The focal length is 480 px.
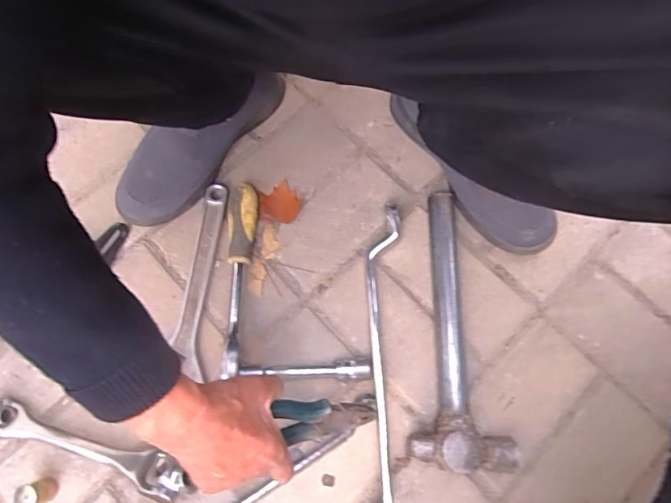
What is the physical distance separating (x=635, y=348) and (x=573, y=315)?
3.06 inches

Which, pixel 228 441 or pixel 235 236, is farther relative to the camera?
pixel 235 236

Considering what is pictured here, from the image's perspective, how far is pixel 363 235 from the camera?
2.026 feet

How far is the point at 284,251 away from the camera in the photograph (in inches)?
23.82

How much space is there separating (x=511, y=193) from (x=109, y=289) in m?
0.354

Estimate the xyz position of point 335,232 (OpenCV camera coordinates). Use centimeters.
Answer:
(-0.1, -2.4, 61.5)

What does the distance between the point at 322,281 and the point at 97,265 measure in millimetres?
315

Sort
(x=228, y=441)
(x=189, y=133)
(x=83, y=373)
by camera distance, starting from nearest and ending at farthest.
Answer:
(x=83, y=373), (x=228, y=441), (x=189, y=133)

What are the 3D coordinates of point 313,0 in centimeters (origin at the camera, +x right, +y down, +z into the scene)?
(-1.6, -18.1, 34.8)

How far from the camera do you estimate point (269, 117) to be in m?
0.671

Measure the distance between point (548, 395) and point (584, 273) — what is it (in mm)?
158

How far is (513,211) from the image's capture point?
1.949 feet

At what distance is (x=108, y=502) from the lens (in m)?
0.505

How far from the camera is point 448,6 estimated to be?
330 mm

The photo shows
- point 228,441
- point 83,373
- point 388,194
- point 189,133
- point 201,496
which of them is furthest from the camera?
point 388,194

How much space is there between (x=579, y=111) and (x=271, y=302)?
387mm

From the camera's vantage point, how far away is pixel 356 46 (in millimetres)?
374

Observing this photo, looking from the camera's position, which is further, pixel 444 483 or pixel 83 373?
pixel 444 483

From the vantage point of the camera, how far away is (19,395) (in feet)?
1.712

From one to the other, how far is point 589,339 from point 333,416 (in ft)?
1.088

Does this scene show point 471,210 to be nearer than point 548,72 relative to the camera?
No

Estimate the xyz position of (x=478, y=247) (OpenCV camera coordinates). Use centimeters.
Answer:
(17.8, -0.6, 62.4)

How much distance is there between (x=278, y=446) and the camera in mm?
411
